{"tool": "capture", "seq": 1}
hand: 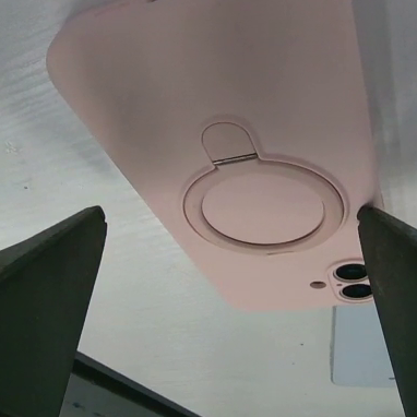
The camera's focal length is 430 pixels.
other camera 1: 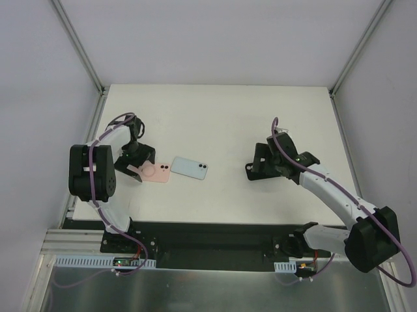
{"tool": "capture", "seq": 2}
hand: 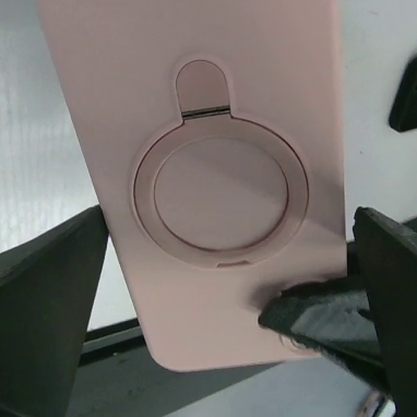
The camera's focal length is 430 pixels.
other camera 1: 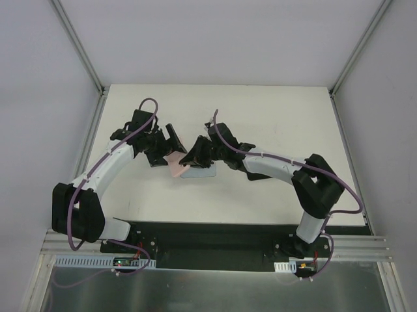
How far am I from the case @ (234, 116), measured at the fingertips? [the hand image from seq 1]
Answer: The gap is 1.7 in.
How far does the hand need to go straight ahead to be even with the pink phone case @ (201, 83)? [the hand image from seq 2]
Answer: Approximately 0.5 in.
